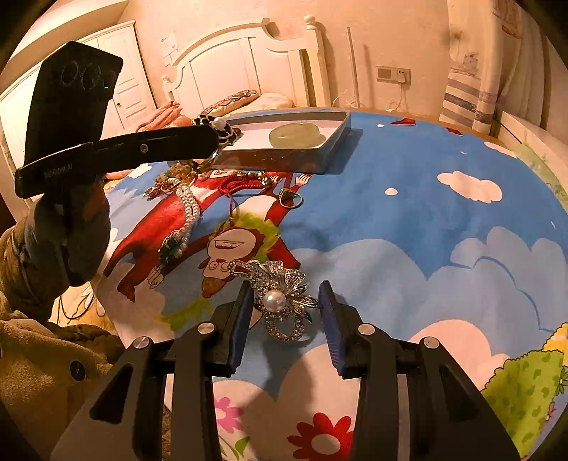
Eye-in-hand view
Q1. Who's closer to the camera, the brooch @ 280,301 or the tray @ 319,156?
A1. It looks like the brooch is nearer.

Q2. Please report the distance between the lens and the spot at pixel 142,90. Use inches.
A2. 62.8 inches or so.

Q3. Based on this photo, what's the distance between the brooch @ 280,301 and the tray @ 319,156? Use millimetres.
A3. About 169 millimetres, straight-line.

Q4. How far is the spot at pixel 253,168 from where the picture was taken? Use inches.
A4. The depth is 10.7 inches.

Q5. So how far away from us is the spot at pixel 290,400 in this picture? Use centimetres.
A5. Looks like 9.1 centimetres.

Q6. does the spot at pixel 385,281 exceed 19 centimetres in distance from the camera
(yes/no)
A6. no

